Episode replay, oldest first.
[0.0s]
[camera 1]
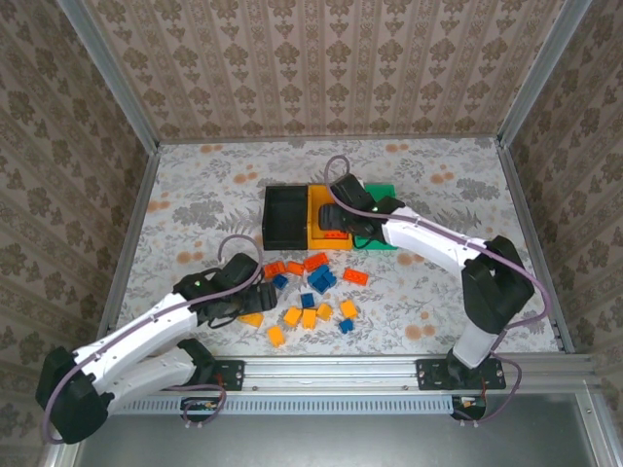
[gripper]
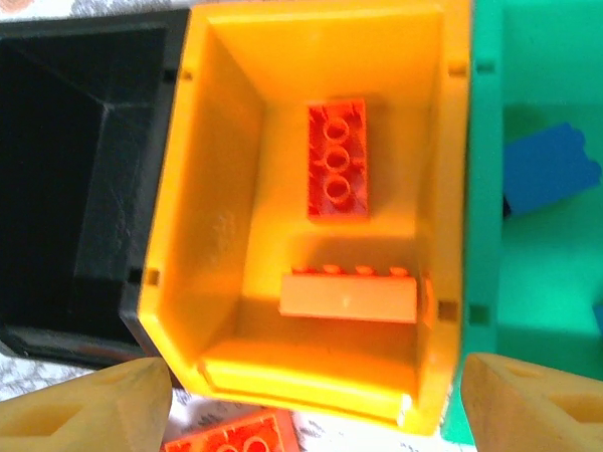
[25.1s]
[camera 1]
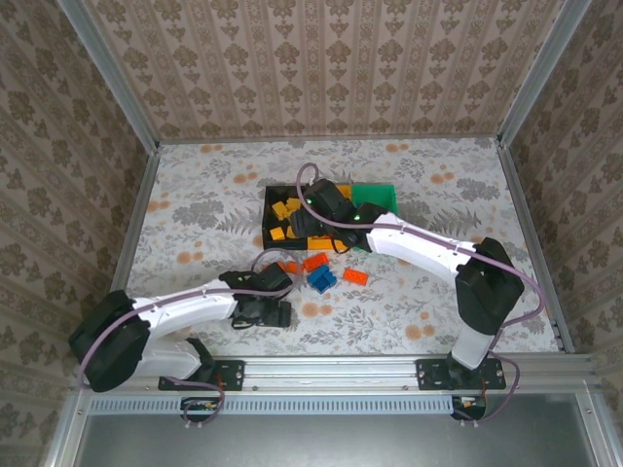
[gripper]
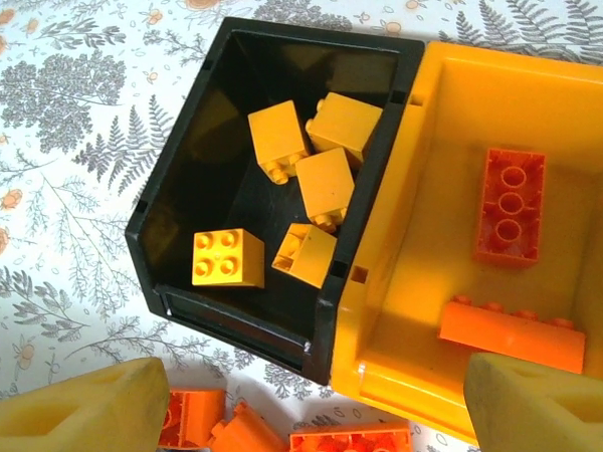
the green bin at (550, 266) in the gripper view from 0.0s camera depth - 191 millimeters
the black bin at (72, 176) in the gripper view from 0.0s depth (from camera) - 256 millimeters
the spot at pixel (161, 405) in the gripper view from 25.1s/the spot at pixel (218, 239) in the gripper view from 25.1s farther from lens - The spot at pixel (218, 239) in the gripper view from 25.1s
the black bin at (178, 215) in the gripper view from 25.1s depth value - 231 millimeters
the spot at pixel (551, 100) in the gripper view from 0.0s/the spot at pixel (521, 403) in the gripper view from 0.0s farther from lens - The spot at pixel (551, 100) in the gripper view from 0.0s
